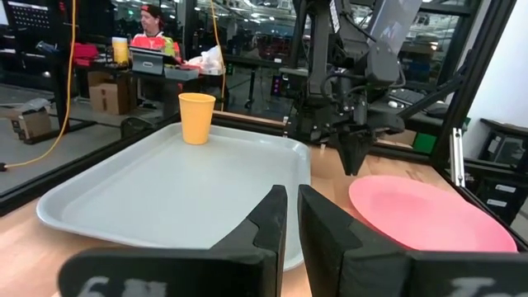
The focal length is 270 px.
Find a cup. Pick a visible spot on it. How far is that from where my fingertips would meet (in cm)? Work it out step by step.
Where the fingertips would meet: at (291, 198), depth ≈ 11.0 cm
Cup: at (196, 103), depth ≈ 56.9 cm
Ahead = object depth - fingertip depth = 56.9 - 11.0 = 45.9 cm
Right of the fingertips ≈ -15.9 cm
Down from the fingertips ≈ -12.1 cm
Total distance = sqrt(ahead^2 + right^2 + down^2) = sqrt(45.9^2 + (-15.9)^2 + (-12.1)^2) = 50.1 cm
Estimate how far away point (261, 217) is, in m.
0.076
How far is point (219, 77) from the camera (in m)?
2.335
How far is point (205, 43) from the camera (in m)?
3.154
